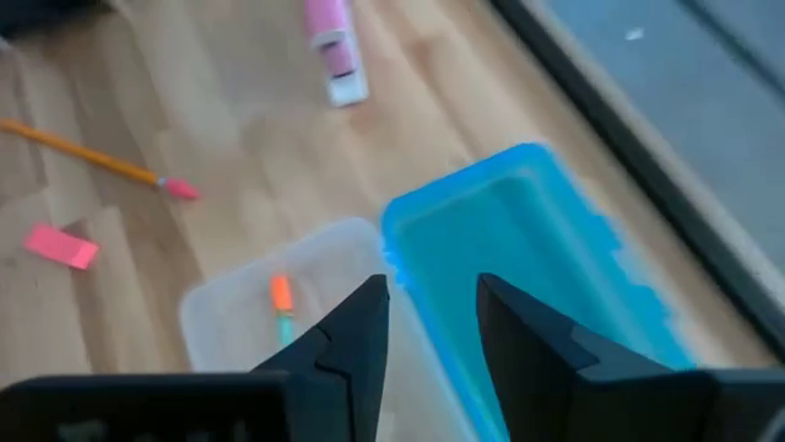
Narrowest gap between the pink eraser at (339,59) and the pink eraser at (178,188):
5 inches
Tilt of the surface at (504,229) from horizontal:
2 deg
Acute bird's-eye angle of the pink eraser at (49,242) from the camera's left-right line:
21 deg
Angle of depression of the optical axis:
70 deg
